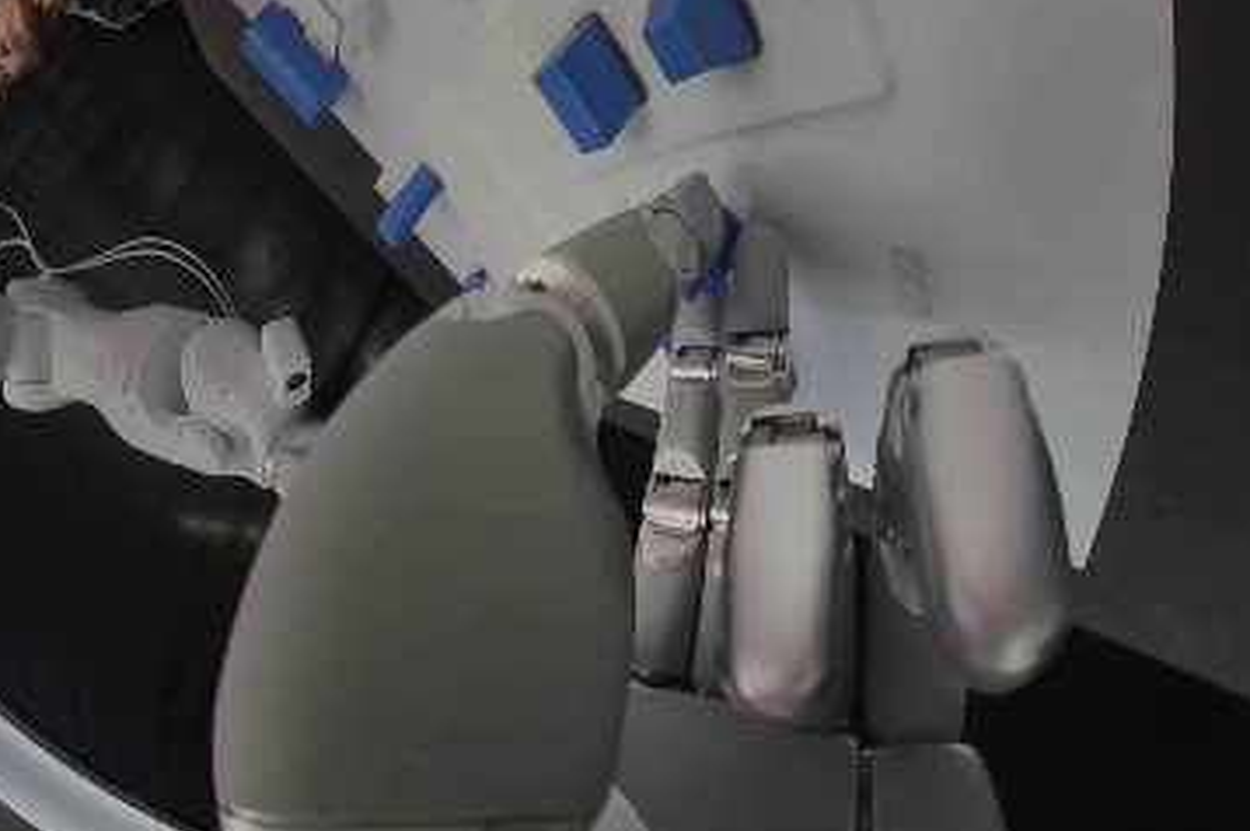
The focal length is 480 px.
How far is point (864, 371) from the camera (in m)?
0.135
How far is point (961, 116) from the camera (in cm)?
6.5
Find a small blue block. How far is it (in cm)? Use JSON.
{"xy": [588, 78], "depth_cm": 9.7}
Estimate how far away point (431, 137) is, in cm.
19.8
